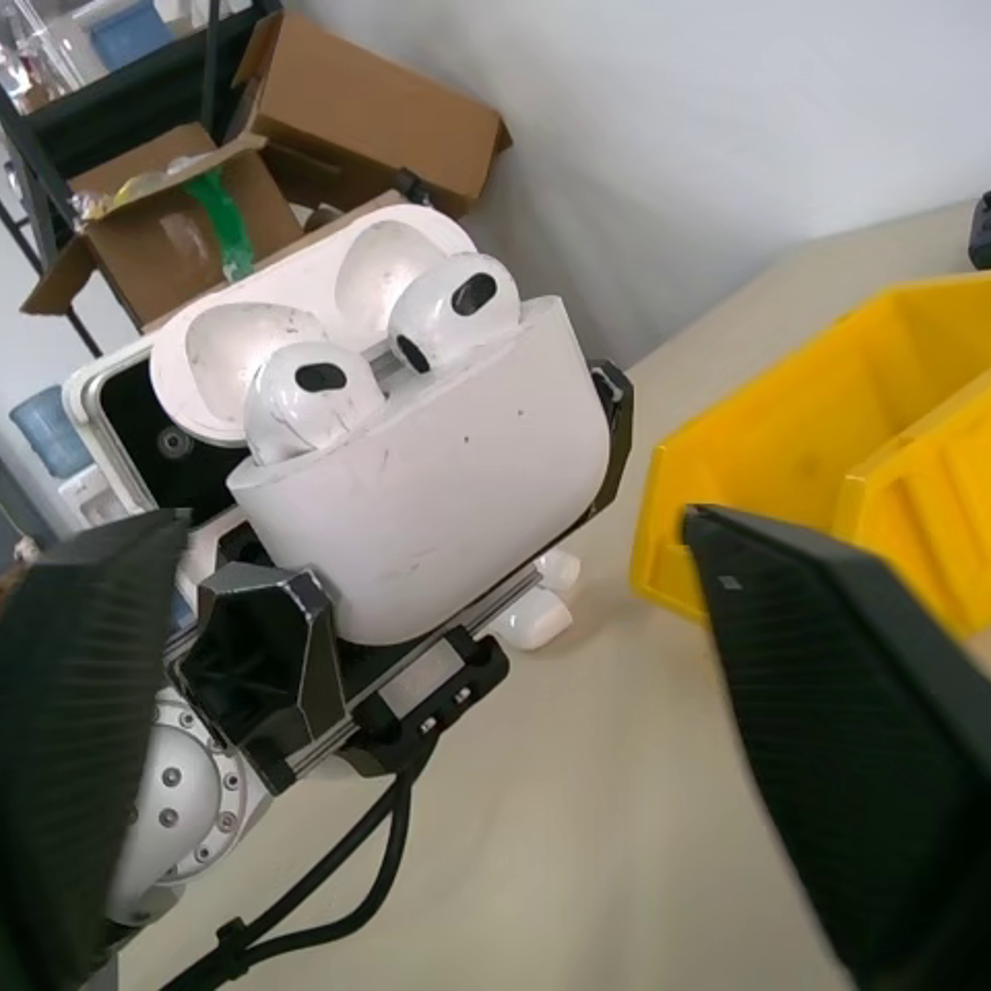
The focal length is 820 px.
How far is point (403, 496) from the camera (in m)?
0.108
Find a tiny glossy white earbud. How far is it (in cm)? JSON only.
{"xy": [312, 393], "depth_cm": 10.7}
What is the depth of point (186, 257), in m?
1.012
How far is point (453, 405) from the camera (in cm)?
10.8
